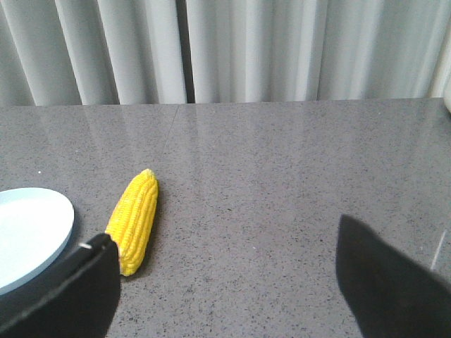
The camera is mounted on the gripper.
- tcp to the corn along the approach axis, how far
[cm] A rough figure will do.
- Something like 24 cm.
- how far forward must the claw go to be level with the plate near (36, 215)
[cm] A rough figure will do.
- Roughly 32 cm.
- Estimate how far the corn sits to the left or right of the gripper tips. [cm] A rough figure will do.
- It's 11 cm to the left.
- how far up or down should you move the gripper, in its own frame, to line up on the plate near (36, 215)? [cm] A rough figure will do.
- Go 17 cm down.
